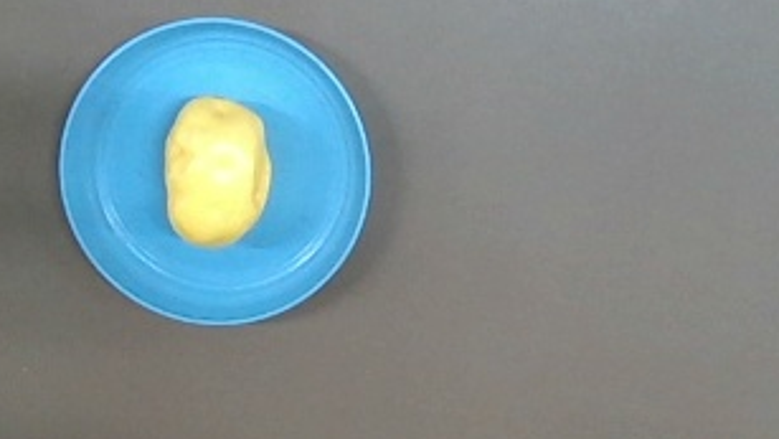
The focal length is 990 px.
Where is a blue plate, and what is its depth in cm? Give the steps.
Location: (262, 275)
Endpoints: (59, 171), (369, 171)
Apparent size = 369 - 59 = 310 px
True size: about 19.8 cm
Distance from the camera = focal length * true size / apparent size = 990 * 19.8 / 310 = 63.2 cm
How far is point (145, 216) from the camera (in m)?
0.643
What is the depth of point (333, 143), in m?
0.635
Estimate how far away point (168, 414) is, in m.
0.667
